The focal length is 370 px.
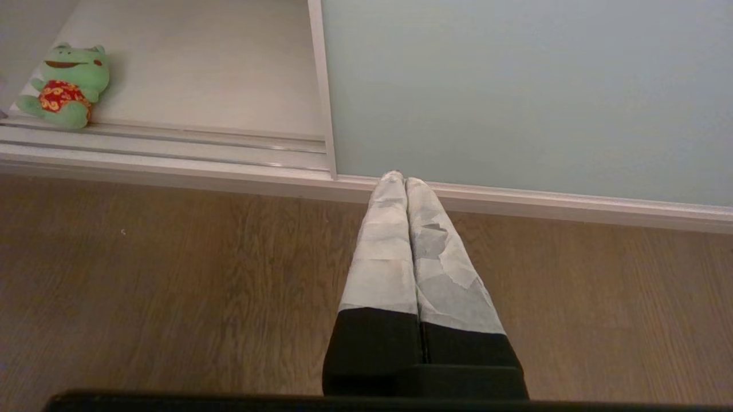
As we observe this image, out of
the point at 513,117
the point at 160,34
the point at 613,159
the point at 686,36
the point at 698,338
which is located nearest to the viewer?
the point at 686,36

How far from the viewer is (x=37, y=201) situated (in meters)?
0.741

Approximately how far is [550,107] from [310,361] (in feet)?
1.805

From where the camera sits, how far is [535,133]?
54.7 cm

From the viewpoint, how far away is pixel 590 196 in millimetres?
688

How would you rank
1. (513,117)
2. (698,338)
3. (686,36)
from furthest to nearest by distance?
1. (698,338)
2. (513,117)
3. (686,36)

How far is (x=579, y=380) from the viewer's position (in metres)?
0.631

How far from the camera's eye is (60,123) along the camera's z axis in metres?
0.701

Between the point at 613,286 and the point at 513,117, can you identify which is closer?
the point at 513,117

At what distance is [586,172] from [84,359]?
91.2cm

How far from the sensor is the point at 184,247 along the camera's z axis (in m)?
0.715

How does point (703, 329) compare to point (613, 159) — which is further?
point (703, 329)

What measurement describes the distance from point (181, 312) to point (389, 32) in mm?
586

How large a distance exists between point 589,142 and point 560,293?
299mm

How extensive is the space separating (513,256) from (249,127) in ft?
1.921

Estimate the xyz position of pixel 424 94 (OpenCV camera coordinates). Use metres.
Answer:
(0.074, -0.151, 0.495)

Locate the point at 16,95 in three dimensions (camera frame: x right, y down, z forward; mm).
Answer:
(-728, -231, 755)

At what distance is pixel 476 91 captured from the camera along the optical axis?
1.581 feet

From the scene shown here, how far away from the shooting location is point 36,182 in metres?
0.760

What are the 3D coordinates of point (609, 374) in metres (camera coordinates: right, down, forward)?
(0.420, 0.293, 0.638)

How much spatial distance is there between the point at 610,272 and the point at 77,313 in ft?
3.284

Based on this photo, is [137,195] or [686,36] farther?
[137,195]

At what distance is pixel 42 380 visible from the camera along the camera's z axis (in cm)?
60.7
